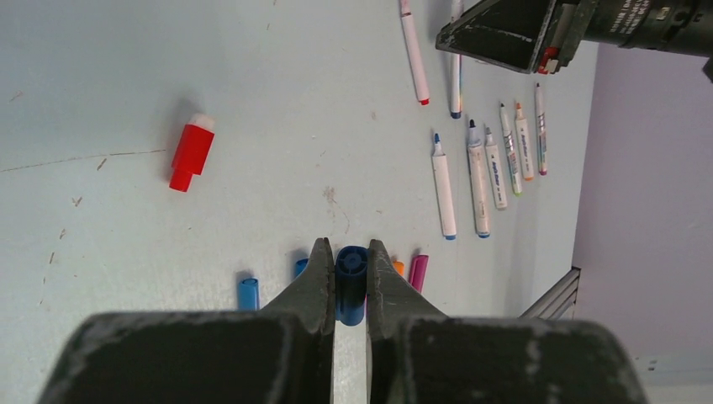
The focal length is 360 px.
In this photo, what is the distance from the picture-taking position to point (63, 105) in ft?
0.501

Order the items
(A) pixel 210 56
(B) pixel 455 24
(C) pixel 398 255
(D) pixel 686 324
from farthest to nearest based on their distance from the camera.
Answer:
(D) pixel 686 324, (C) pixel 398 255, (B) pixel 455 24, (A) pixel 210 56

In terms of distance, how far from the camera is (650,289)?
677 millimetres

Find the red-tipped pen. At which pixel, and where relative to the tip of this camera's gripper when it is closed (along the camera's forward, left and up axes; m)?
[414,50], offset (0.140, -0.047, 0.139)

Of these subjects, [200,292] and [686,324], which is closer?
[200,292]

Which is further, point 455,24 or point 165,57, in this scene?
point 455,24

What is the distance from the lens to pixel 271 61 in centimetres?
21.4

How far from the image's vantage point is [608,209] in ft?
2.288

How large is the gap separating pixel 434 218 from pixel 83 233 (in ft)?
0.916

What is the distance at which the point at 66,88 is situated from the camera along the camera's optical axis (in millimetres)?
152

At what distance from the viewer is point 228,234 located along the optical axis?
214 mm

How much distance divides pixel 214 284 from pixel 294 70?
139 millimetres

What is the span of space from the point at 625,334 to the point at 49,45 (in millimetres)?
939

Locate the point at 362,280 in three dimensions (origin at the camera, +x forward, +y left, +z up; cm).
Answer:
(11.6, -0.1, -2.5)

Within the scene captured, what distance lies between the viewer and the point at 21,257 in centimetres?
15.1

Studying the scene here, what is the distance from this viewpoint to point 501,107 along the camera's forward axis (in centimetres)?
41.0

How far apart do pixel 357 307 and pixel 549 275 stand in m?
0.624

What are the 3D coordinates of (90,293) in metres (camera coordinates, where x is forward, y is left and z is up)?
(0.170, 0.128, -0.043)
